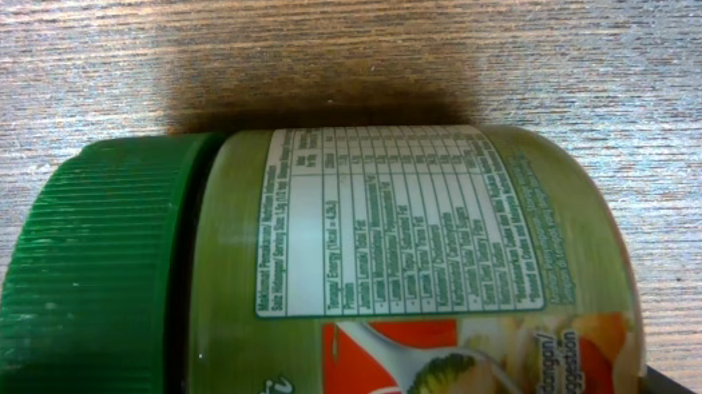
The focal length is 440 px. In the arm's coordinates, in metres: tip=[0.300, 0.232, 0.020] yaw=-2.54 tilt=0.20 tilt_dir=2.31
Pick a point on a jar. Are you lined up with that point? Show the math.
Jar: pixel (380, 259)
Spot straight below the gripper: (333, 222)
Gap right in the image ≈ 0.007 m
Gap up in the image ≈ 0.034 m, ignoring height (the point only appears below the landing spot because of the viewpoint)
Image right, in the arm's axes = (cos(yaw), sin(yaw)) = (cos(-2.54), sin(-2.54)) = (-0.824, -0.566)
Image up, in the arm's axes = (-sin(yaw), cos(yaw)) = (0.566, -0.824)
Move = gap right × image right + gap up × image up = 0.007 × (-0.824, -0.566) + 0.034 × (0.566, -0.824) = (0.013, -0.032) m
New position = tip + move = (0.300, 0.232) + (0.013, -0.032) = (0.313, 0.200) m
Length of the move = √(0.013² + (-0.032)²) = 0.035 m
Lined up (within 0.02 m)? 0.035 ≥ 0.02, so no
